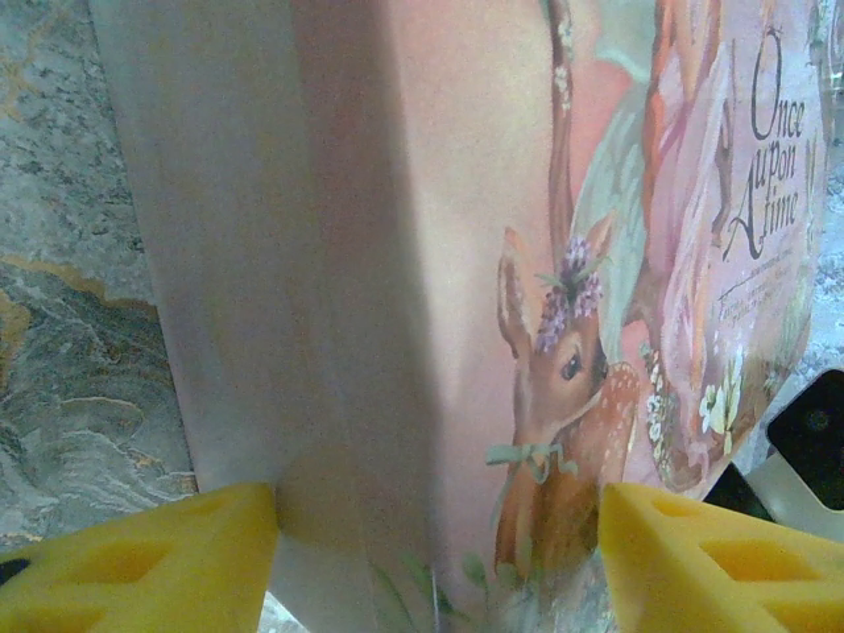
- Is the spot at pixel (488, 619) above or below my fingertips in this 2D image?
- below
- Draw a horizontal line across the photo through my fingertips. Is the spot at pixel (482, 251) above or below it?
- above
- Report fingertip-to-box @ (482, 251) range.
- 2.1 in
